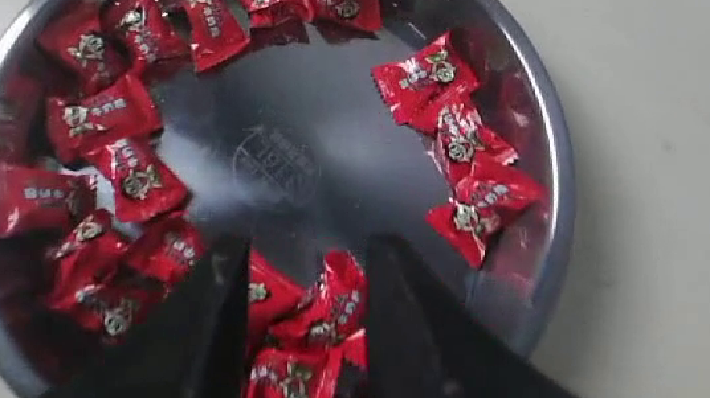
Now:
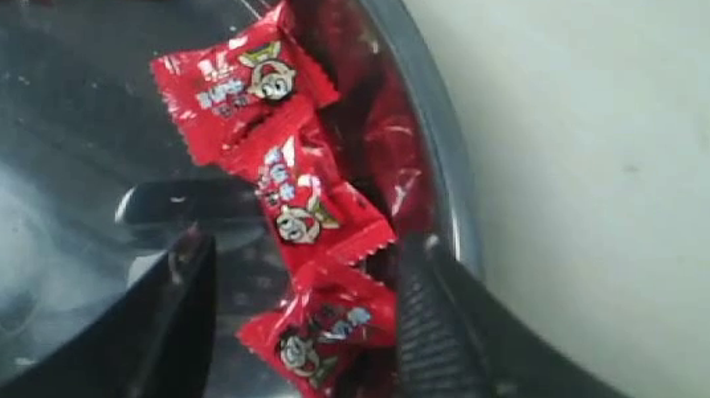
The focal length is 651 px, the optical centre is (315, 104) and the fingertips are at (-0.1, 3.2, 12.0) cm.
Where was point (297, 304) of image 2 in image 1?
[461, 193]
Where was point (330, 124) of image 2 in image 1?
[475, 102]
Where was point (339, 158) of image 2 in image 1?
[482, 118]
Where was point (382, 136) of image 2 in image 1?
[509, 105]
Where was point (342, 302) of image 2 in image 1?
[490, 183]
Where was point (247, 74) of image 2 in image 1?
[429, 67]
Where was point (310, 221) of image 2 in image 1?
[468, 145]
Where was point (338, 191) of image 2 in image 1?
[483, 131]
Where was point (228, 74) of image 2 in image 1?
[419, 67]
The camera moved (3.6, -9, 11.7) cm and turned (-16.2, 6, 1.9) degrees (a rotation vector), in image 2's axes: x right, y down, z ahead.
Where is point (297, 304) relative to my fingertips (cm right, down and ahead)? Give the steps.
Same point in image 1: (461, 193)
Lens distortion: small
Without the rotation = (461, 193) rotated by (16.2, -6, -1.9) degrees = (390, 4)
Parallax in y = 4 - 304 = -300 px
Pixels from centre = 4 - 104 = -100 px
Depth = (focal length · move down - pixels from centre · move ahead) / parallax = (651 · (-9) - (-100) · 11.7) / (-300) = (-5859 - (-1170)) / (-300) = -4689 / (-300) = 15.6 cm
Right of the camera = (x - centre x) · depth / focal length = (297 - 315) · 15.6 / 651 = -0.4 cm
Down from the camera = (y - centre y) · depth / focal length = (304 - 104) · 15.6 / 651 = 4.8 cm
From the fingertips = (right, down, depth) - fingertips = (-0.4, 4.8, 15.6) - (-0.1, 3.2, 12.0) = (-0.3, 1.6, 3.6) cm
Would closing now pinch that exact spot? no
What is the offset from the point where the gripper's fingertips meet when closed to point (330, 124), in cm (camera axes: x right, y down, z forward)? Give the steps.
Same point in image 1: (475, 102)
Lens distortion: small
Without the rotation = (475, 102) rotated by (16.2, -6, -1.9) degrees = (406, -90)
Parallax in y = -90 - 124 = -214 px
Pixels from centre = -90 - 104 = -194 px
Depth = (focal length · move down - pixels from centre · move ahead) / parallax = (651 · (-9) - (-194) · 11.7) / (-214) = (-5859 - (-2269.8)) / (-214) = -3589.2 / (-214) = 16.8 cm
Right of the camera = (x - centre x) · depth / focal length = (330 - 315) · 16.8 / 651 = 0.4 cm
Down from the camera = (y - centre y) · depth / focal length = (124 - 104) · 16.8 / 651 = 0.5 cm
From the fingertips = (right, down, depth) - fingertips = (0.4, 0.5, 16.8) - (-0.1, 3.2, 12.0) = (0.5, -2.7, 4.8) cm
Would closing now pinch that exact spot? no
